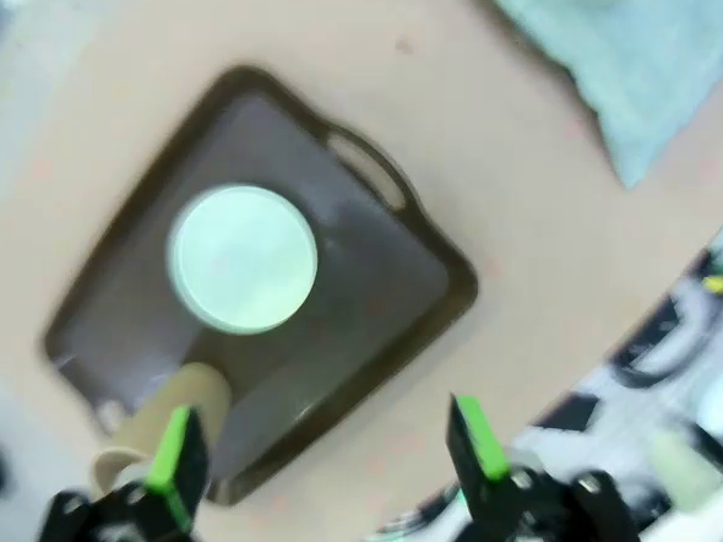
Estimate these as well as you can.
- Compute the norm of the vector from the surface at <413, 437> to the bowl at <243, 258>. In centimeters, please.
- roughly 25.7 cm
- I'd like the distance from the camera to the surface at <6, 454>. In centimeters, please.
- It's 46.8 cm away.
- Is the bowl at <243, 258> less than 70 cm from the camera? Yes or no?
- Yes
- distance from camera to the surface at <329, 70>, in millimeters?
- It's about 349 mm away.
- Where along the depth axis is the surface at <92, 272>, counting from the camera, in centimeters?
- Close to 38.1 cm.
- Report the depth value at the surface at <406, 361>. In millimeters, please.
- Close to 390 mm.
